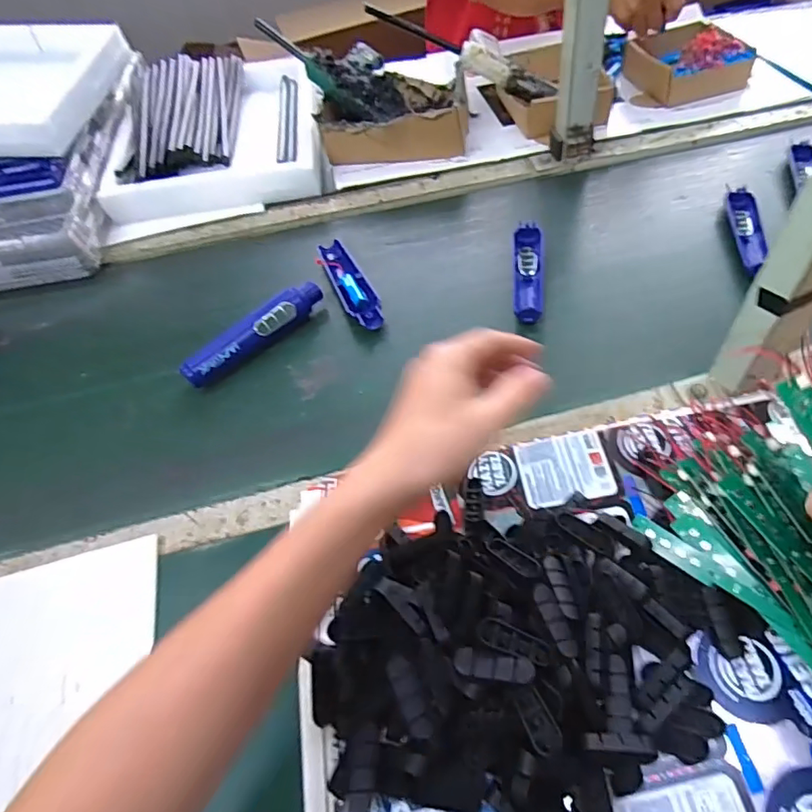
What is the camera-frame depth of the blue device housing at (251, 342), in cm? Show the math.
Opposite edges: (186, 380), (321, 289)
Real span parallel to the image plane ~ 18.1 cm
Span in the image = sqrt((321 - 186)**2 + (380 - 289)**2) = 163 px
Focal length ~ 530 px
Distance from the camera = focal length * real span / span in the image = 530 * 18.1 / 163 = 58.9 cm
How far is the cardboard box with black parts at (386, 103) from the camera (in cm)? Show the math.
Opposite edges: (316, 115), (468, 115)
Real span parallel to the image plane ~ 23.3 cm
Span in the image = 468 - 316 = 152 px
Distance from the camera = focal length * real span / span in the image = 530 * 23.3 / 152 = 81.2 cm
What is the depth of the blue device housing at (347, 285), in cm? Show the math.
Opposite edges: (330, 244), (376, 331)
Real span parallel to the image plane ~ 11.8 cm
Span in the image = sqrt((376 - 330)**2 + (331 - 244)**2) = 98 px
Distance from the camera = focal length * real span / span in the image = 530 * 11.8 / 98 = 63.8 cm
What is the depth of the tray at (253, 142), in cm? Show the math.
Opposite edges: (97, 195), (321, 144)
Real span parallel to the image plane ~ 35.9 cm
Span in the image = sqrt((321 - 97)**2 + (195 - 144)**2) = 230 px
Distance from the camera = focal length * real span / span in the image = 530 * 35.9 / 230 = 82.7 cm
